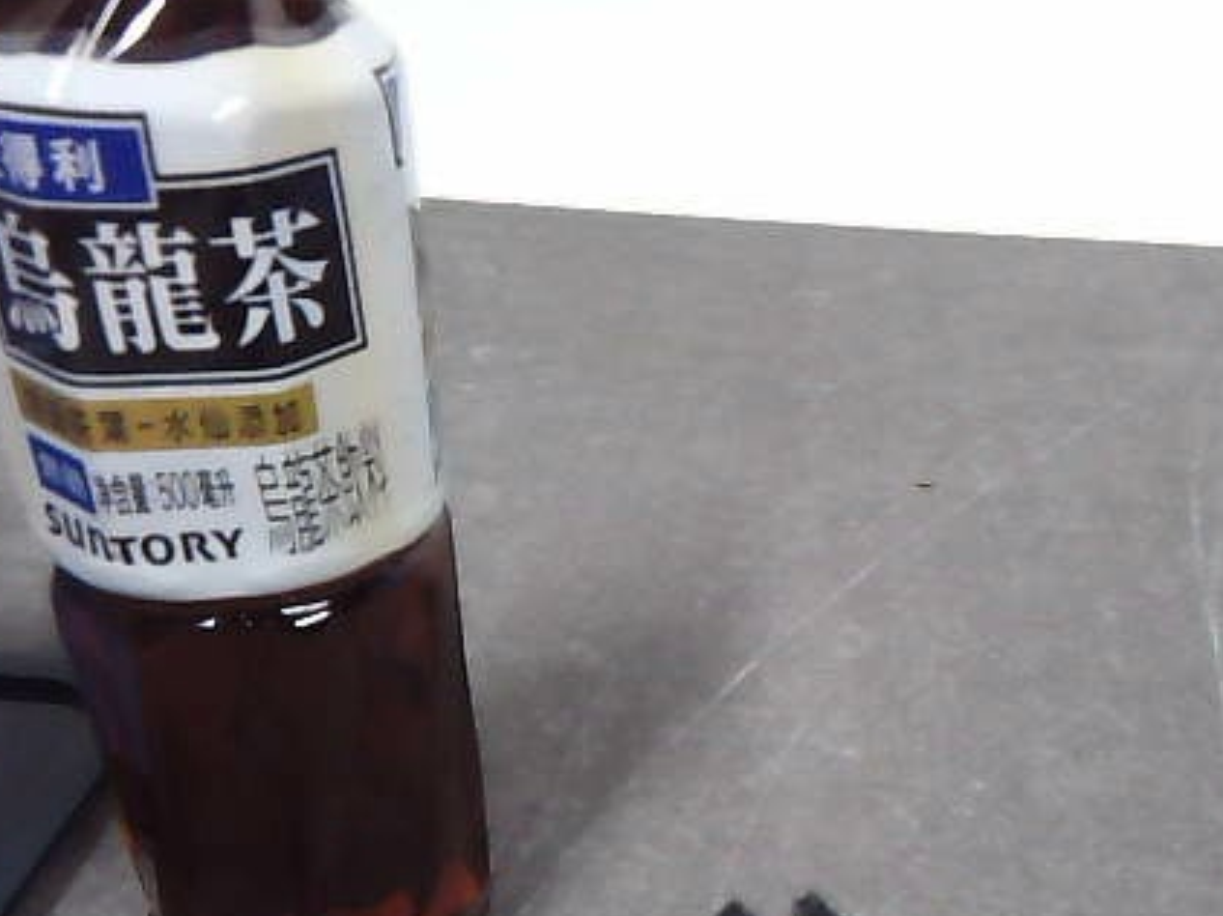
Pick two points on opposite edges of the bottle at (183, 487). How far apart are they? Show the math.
True span ≈ 5.9 cm
Edges: (35, 527), (433, 422)
Span in the image = √((433 − 35)² + (527 − 422)²) = 412 px
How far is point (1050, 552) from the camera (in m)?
0.416
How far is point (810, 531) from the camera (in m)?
0.417
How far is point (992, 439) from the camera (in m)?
0.481
